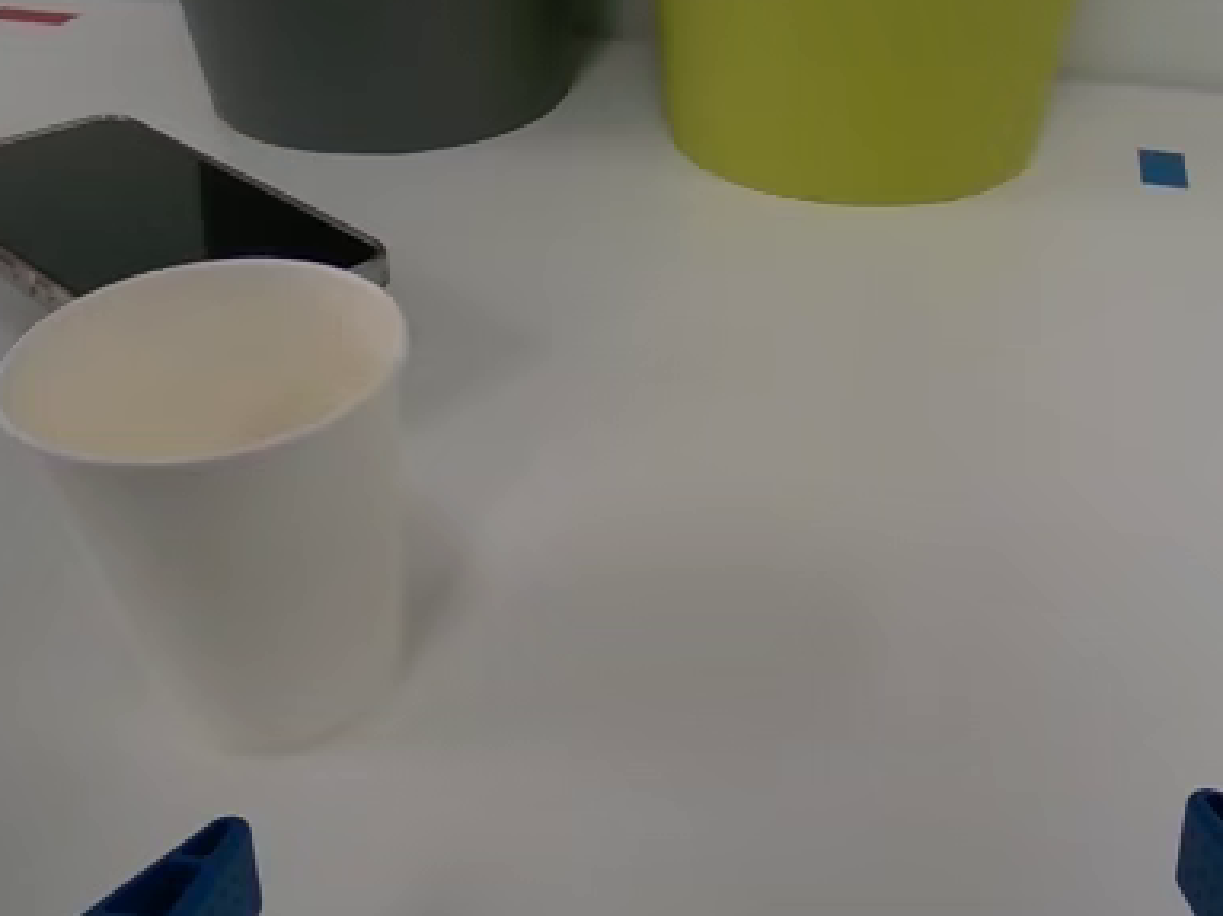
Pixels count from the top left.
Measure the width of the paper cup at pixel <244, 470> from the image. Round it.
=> 6cm, roughly.
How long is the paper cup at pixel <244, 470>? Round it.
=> I'd guess 10cm.
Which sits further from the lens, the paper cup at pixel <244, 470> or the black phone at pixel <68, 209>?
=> My answer is the black phone.
